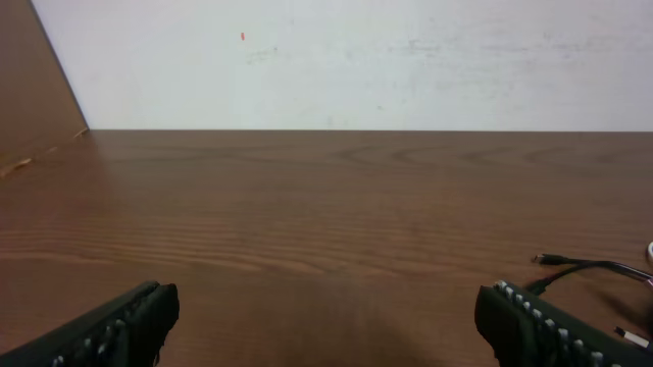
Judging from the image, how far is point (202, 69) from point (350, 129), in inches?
About 11.1 in

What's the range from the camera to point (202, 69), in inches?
About 22.8 in

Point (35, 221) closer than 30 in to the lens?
Yes

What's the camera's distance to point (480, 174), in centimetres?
About 46.6 cm

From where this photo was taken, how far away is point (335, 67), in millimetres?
About 554 mm

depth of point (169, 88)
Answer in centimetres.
About 60.4 cm

